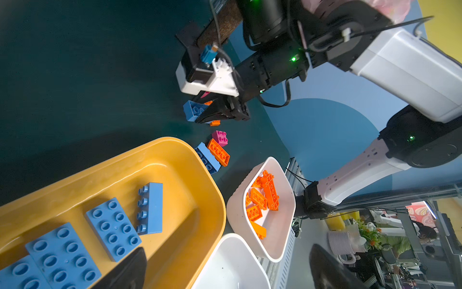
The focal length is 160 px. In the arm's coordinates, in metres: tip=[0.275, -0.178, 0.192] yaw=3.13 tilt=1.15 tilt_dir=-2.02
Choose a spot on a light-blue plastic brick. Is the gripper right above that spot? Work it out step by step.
Light-blue plastic brick: at (150, 204)
Spot straight below the gripper: (125, 256)
Gap right in the picture ≈ 0.004 m
Gap up in the picture ≈ 0.056 m
Picture right, in the arm's axes = (cos(yaw), sin(yaw)) = (cos(3.13), sin(3.13)) = (-1.000, 0.012)
Picture up, in the arm's axes = (-sin(yaw), cos(yaw)) = (-0.012, -1.000)
Move = gap right × picture right + gap up × picture up = 0.004 × (-1.000, 0.012) + 0.056 × (-0.012, -1.000) = (-0.005, -0.056) m
New position = tip + move = (0.275, -0.178) + (-0.005, -0.056) = (0.270, -0.234) m
Distance to move = √((-0.005)² + (-0.056)²) = 0.056 m
Lined up (within 0.02 m)? 0.056 ≥ 0.02, so no
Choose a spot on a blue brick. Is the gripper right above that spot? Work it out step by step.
Blue brick: at (108, 220)
Spot straight below the gripper: (125, 256)
Gap right in the picture ≈ -0.034 m
Gap up in the picture ≈ 0.035 m
Picture right, in the arm's axes = (cos(yaw), sin(yaw)) = (cos(3.13), sin(3.13)) = (-1.000, 0.012)
Picture up, in the arm's axes = (-sin(yaw), cos(yaw)) = (-0.012, -1.000)
Move = gap right × picture right + gap up × picture up = -0.034 × (-1.000, 0.012) + 0.035 × (-0.012, -1.000) = (0.034, -0.035) m
New position = tip + move = (0.275, -0.178) + (0.034, -0.035) = (0.309, -0.213) m
Distance to move = √(0.034² + (-0.035)²) = 0.049 m
Lined up (within 0.02 m)? 0.049 ≥ 0.02, so no
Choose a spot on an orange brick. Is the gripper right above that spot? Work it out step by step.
Orange brick: at (223, 154)
Spot straight below the gripper: (125, 256)
Gap right in the picture ≈ 0.158 m
Gap up in the picture ≈ 0.197 m
Picture right, in the arm's axes = (cos(yaw), sin(yaw)) = (cos(3.13), sin(3.13)) = (-1.000, 0.012)
Picture up, in the arm's axes = (-sin(yaw), cos(yaw)) = (-0.012, -1.000)
Move = gap right × picture right + gap up × picture up = 0.158 × (-1.000, 0.012) + 0.197 × (-0.012, -1.000) = (-0.160, -0.195) m
New position = tip + move = (0.275, -0.178) + (-0.160, -0.195) = (0.115, -0.373) m
Distance to move = √((-0.160)² + (-0.195)²) = 0.252 m
Lined up (within 0.02 m)? 0.252 ≥ 0.02, so no
